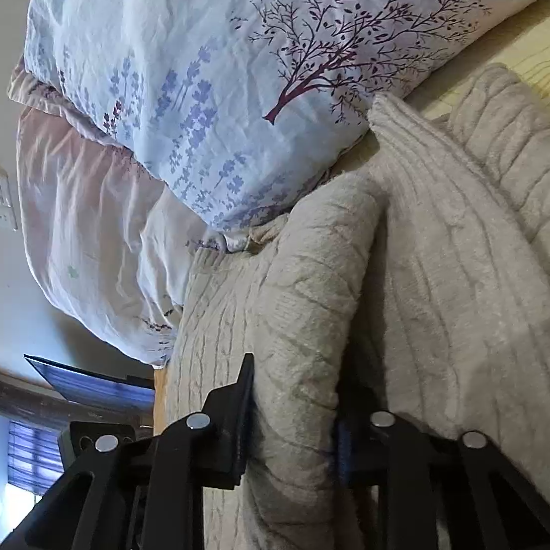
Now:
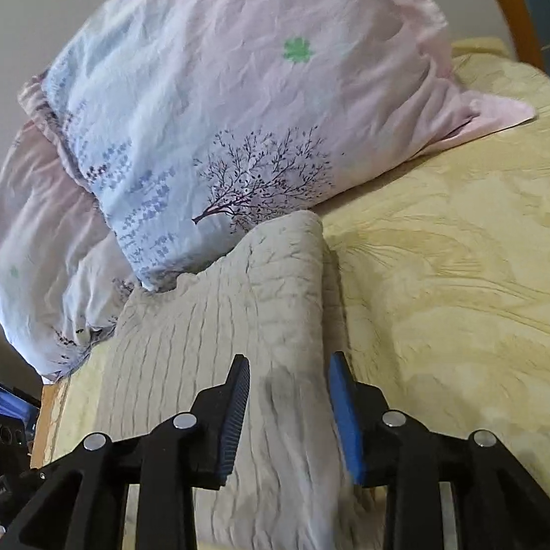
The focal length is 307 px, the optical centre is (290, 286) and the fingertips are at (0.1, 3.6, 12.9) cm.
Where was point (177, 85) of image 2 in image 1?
out of view
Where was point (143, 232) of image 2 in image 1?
[198, 167]
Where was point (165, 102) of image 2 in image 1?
out of view
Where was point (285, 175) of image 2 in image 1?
out of view
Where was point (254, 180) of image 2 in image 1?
[351, 16]
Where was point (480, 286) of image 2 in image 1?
out of view
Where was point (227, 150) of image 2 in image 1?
out of view
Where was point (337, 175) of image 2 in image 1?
out of view
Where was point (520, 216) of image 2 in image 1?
out of view
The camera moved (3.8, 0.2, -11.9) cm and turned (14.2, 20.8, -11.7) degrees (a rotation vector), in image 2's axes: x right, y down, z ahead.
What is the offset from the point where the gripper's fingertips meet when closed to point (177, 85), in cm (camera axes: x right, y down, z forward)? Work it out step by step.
Same point in image 1: out of view, so can't triangulate
Depth ~ 20.6 cm
Right of the camera ~ -9.5 cm
Down from the camera ~ -16.9 cm
From the fingertips = (right, down, depth) - fingertips = (-9.5, -16.9, 20.6) - (0.1, 3.6, 12.9) = (-9.6, -20.5, 7.7) cm
Between the fingers? no
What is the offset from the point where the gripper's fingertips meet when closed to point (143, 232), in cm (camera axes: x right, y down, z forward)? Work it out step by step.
Same point in image 1: (198, 167)
Lens distortion: too large to triangulate
Depth ~ 30.4 cm
Right of the camera ~ -16.0 cm
Down from the camera ~ -5.8 cm
From the fingertips = (right, down, depth) - fingertips = (-16.0, -5.8, 30.4) - (0.1, 3.6, 12.9) = (-16.1, -9.4, 17.5) cm
Between the fingers? no
